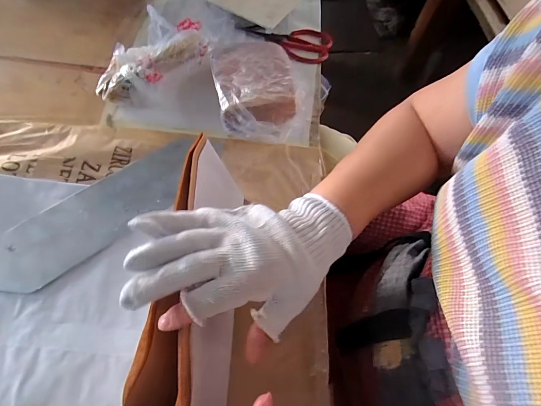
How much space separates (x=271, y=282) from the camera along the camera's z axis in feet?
0.764

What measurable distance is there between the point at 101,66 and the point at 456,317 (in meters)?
0.640

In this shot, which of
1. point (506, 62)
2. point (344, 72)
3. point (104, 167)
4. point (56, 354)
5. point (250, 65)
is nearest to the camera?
point (506, 62)

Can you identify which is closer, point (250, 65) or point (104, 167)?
point (104, 167)

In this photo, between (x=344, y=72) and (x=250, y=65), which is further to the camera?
(x=344, y=72)

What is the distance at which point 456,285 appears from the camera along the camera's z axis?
0.865ft

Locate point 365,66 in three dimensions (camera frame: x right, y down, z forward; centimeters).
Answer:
(47.8, -69.5, 162.1)

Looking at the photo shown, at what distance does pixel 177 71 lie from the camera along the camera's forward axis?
20.39 inches

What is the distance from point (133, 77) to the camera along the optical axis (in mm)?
467

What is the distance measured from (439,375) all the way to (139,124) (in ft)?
1.615

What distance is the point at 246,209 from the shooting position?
0.272 metres

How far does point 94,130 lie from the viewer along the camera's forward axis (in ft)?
1.541

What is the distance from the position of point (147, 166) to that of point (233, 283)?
0.296 m

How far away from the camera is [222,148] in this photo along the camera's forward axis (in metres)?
0.486

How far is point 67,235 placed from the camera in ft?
1.256

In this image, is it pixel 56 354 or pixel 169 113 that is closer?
pixel 56 354

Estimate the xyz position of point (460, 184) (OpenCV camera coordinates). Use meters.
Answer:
(0.159, -0.016, 0.272)

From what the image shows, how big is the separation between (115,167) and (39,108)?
0.191 m

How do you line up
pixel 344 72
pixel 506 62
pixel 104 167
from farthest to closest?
pixel 344 72 → pixel 104 167 → pixel 506 62

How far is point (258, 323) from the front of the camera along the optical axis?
0.771 ft

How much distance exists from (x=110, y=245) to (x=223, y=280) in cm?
23.1

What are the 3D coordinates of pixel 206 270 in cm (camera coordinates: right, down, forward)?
(-4.7, 4.8, 22.1)

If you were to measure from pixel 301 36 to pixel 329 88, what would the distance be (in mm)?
206
